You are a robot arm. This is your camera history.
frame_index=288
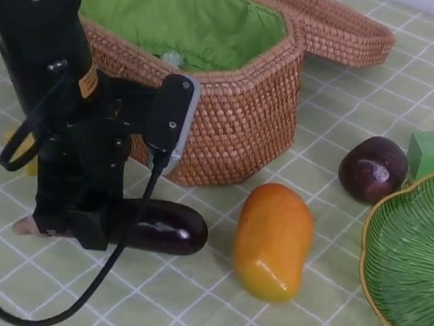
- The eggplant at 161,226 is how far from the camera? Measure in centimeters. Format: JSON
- {"answer_cm": 57.1}
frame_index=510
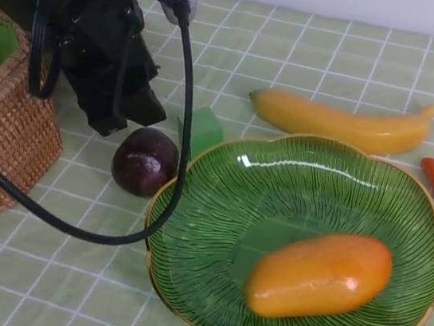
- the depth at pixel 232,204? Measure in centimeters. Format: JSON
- {"answer_cm": 65.7}
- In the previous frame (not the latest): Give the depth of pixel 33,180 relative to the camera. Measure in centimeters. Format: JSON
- {"answer_cm": 71.9}
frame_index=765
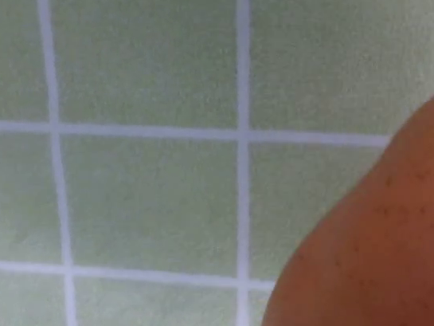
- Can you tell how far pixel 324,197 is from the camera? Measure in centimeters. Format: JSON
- {"answer_cm": 17.7}
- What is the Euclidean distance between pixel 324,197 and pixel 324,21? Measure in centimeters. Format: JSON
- {"answer_cm": 4.2}
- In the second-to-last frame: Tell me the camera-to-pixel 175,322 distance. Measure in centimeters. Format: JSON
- {"answer_cm": 57.3}
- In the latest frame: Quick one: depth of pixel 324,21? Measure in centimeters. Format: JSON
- {"answer_cm": 16.7}
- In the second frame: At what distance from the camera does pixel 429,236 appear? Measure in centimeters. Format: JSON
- {"answer_cm": 60.3}
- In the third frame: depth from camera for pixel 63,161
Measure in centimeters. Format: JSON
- {"answer_cm": 18.7}
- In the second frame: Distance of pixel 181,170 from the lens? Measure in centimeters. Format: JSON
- {"answer_cm": 63.3}
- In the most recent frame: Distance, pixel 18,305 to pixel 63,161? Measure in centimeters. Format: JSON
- {"answer_cm": 4.5}
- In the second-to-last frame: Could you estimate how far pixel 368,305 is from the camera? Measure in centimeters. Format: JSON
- {"answer_cm": 58.4}
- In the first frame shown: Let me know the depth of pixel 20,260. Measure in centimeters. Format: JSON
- {"answer_cm": 63.9}
